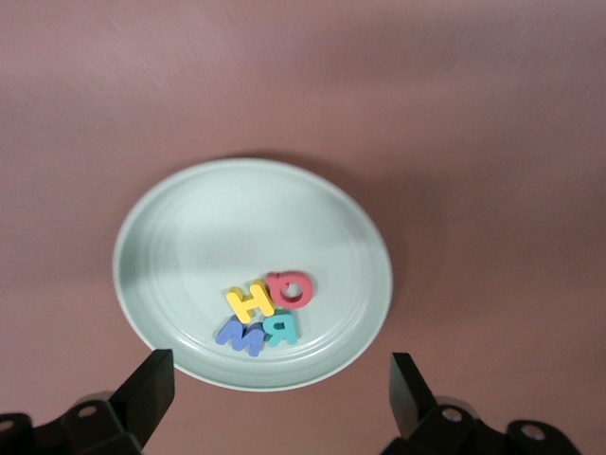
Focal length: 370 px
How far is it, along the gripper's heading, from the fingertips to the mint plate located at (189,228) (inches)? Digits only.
4.5
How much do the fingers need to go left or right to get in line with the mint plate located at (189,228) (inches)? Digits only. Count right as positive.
-3.0
